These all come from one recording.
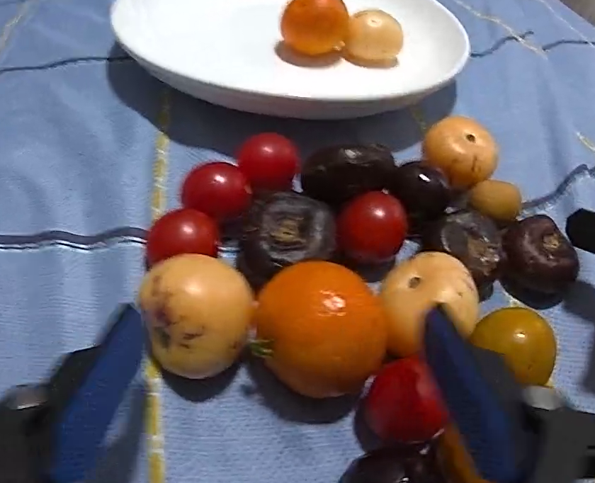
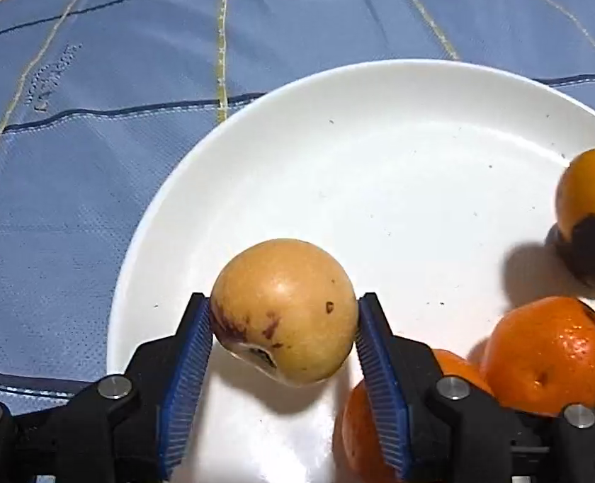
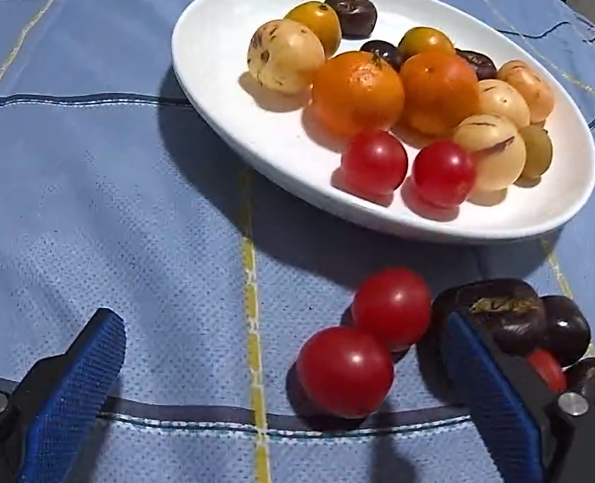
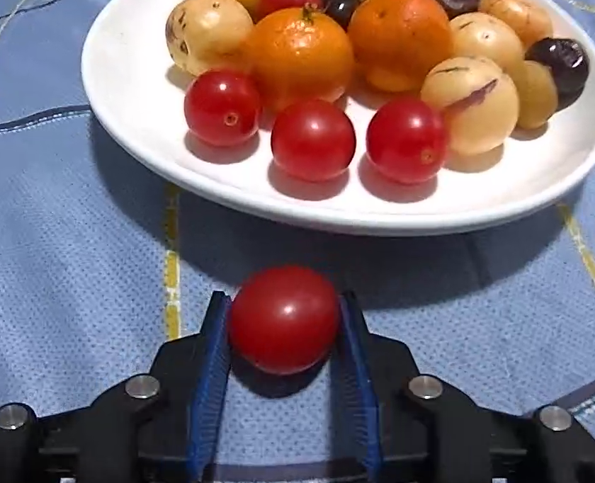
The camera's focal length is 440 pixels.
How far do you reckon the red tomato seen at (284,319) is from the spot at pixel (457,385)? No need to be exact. About 60 millimeters.
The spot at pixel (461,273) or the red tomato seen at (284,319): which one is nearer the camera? The red tomato seen at (284,319) is nearer the lens.
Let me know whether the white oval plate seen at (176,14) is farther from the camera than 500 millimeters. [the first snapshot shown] No
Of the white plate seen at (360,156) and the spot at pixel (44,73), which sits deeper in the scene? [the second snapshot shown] I think the spot at pixel (44,73).
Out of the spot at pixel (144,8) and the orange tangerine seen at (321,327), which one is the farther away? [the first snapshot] Probably the spot at pixel (144,8).
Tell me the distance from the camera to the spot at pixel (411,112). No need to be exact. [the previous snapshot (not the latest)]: It's 212 millimeters away.
